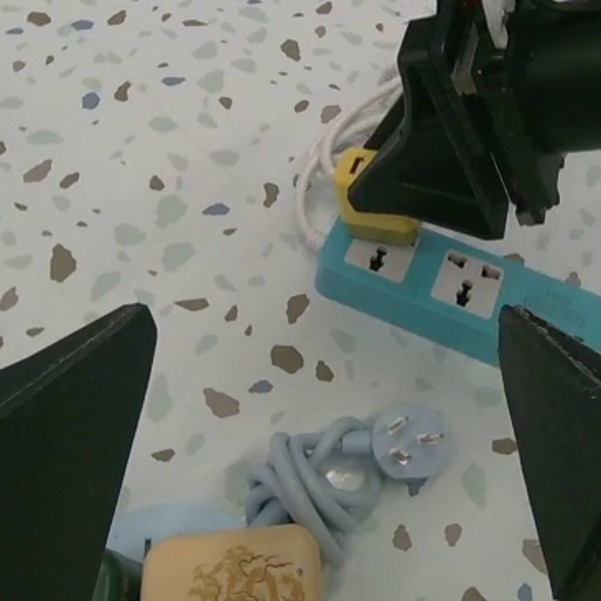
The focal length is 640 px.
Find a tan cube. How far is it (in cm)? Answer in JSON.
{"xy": [231, 575], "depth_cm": 20.2}
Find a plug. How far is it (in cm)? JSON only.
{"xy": [409, 445], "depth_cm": 29.5}
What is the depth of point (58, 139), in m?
0.410
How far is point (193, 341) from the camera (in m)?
0.340
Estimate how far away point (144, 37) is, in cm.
47.5
